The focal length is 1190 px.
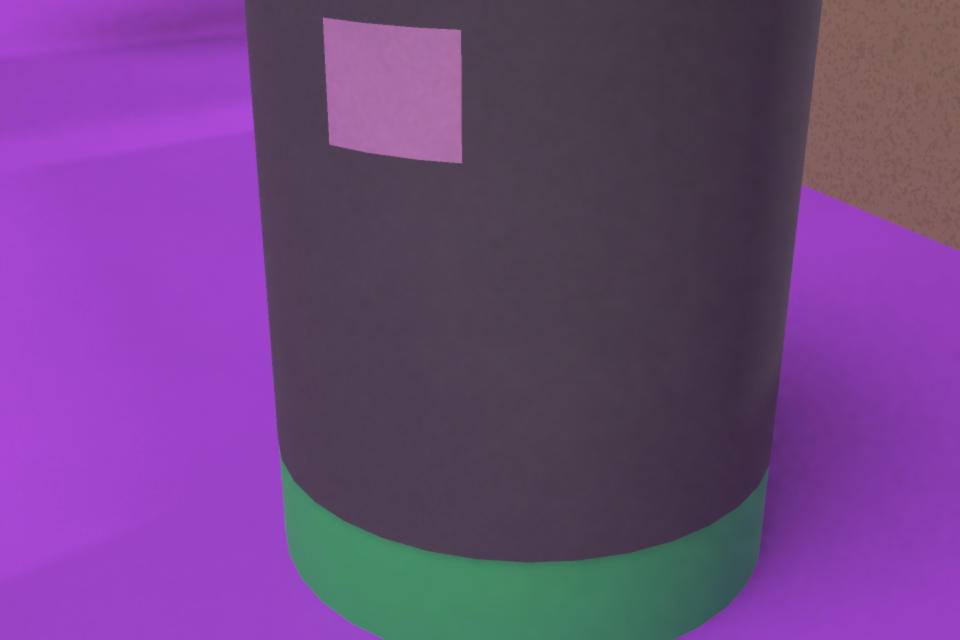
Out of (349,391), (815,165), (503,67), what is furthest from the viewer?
(815,165)

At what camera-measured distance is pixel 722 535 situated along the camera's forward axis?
0.475ft

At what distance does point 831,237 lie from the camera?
0.280m

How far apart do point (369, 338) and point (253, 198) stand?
18.7cm

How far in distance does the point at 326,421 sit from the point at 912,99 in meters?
0.193

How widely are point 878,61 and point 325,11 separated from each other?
0.204 metres

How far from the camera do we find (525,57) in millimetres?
112

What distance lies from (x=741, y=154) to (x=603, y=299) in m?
0.021

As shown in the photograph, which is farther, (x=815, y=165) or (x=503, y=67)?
(x=815, y=165)

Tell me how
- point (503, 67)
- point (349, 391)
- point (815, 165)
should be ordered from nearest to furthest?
point (503, 67) → point (349, 391) → point (815, 165)

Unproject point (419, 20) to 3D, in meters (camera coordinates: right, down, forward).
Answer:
(-0.006, -0.028, 0.113)

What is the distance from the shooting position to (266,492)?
0.177 metres

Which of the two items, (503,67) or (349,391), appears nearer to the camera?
(503,67)

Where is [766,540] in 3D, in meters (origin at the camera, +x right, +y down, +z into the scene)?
(0.040, 0.031, 0.165)

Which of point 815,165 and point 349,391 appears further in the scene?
point 815,165

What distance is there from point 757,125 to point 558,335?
0.030 m

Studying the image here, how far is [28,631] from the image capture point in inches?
5.79

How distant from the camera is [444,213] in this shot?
0.120 meters

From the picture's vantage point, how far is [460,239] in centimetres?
12.0

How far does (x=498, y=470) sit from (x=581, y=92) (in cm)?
4.3

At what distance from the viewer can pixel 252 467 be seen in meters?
0.183

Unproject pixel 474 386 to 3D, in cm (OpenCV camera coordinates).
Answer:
(-0.1, 0.7, 12.7)

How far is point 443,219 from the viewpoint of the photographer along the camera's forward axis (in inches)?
4.72
